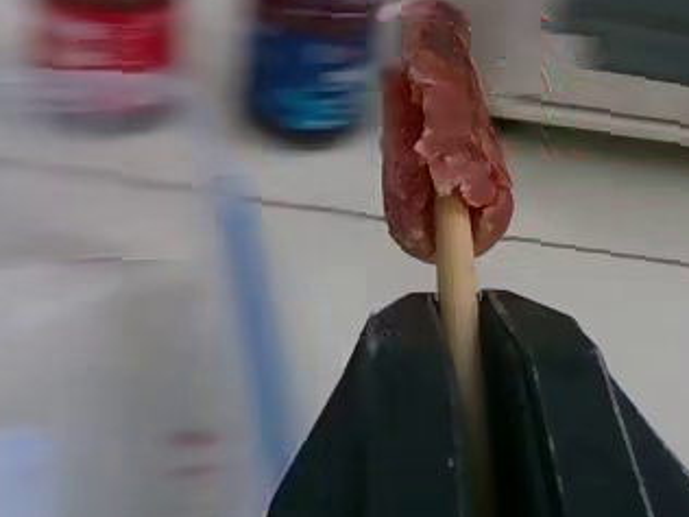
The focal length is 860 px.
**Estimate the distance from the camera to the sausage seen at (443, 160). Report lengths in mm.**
~115 mm.

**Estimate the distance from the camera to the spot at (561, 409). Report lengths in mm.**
~69 mm.

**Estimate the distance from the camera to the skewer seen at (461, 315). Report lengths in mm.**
~92 mm.

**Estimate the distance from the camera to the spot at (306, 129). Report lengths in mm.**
~344 mm.

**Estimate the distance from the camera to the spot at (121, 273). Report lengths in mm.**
~282 mm.

